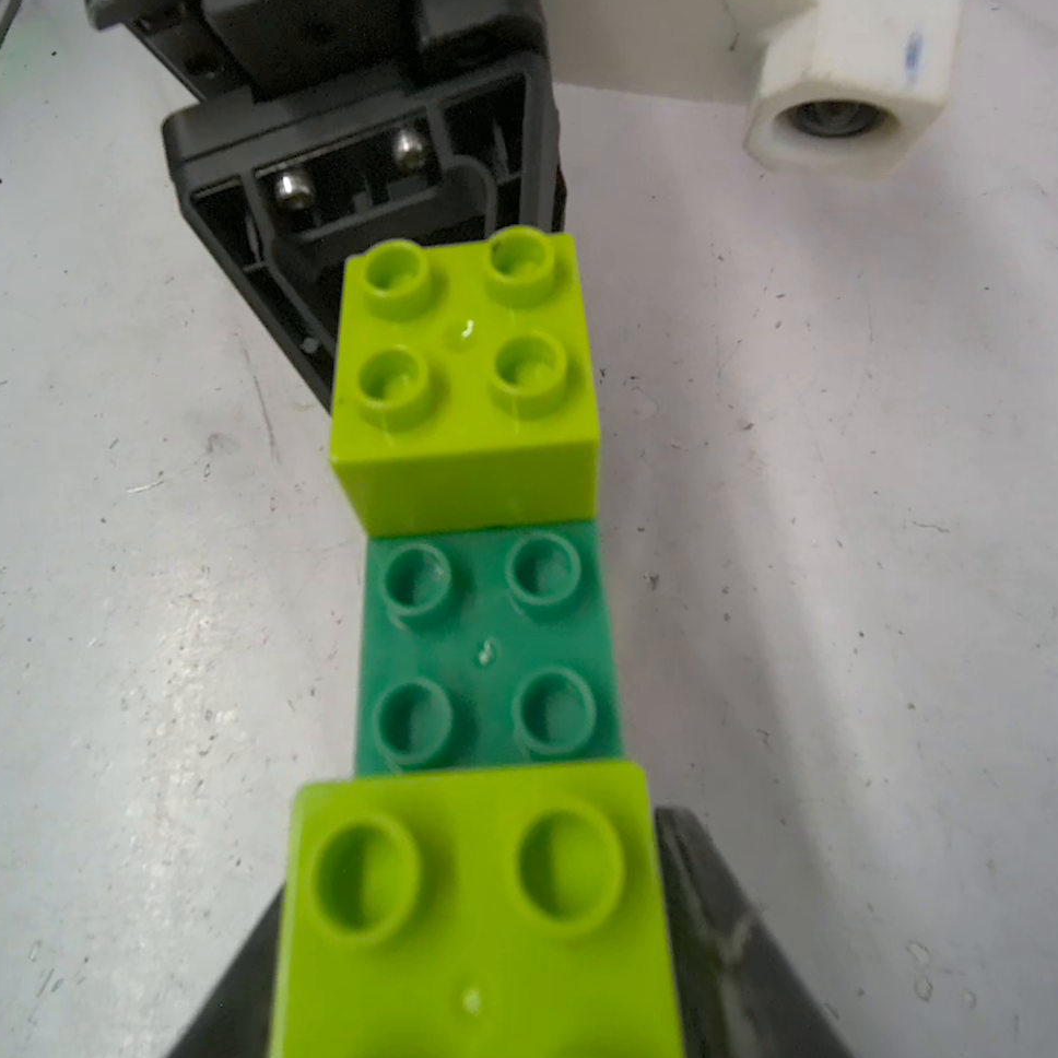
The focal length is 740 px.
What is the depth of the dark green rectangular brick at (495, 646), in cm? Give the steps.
True size ≈ 2.9 cm
Endpoints: (362, 656), (610, 638)
Apparent size = √((610 − 362)² + (656 − 638)²) = 249 px
Depth = focal length × true size / apparent size = 740 × 2.9 / 249 = 8.6 cm
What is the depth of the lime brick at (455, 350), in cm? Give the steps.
True size ≈ 3.4 cm
Endpoints: (446, 246), (472, 528)
Apparent size = √((472 − 446)² + (528 − 246)²) = 283 px
Depth = focal length × true size / apparent size = 740 × 3.4 / 283 = 8.9 cm
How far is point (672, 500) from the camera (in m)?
0.19
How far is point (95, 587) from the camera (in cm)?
18.0
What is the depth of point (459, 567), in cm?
9.0
